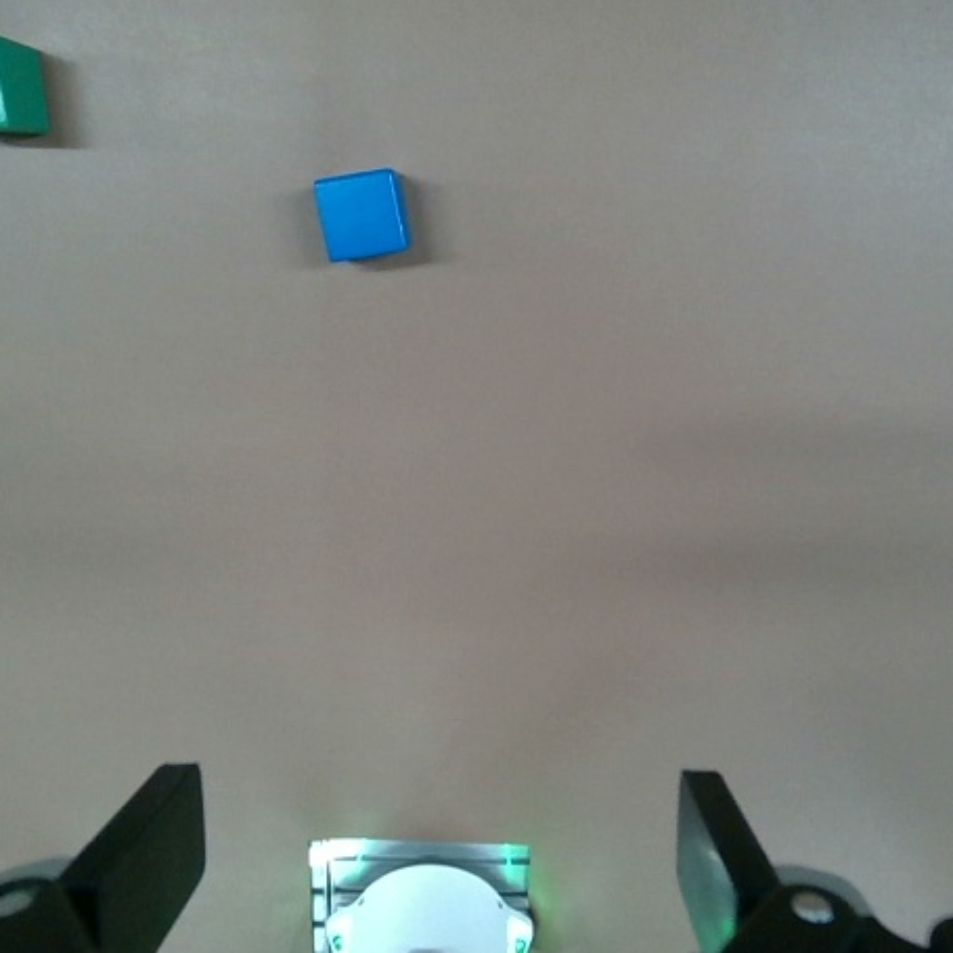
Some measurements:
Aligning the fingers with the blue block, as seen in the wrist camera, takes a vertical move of 19.1 cm up.
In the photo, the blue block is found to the left of the gripper.
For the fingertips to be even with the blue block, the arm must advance 36.0 cm.
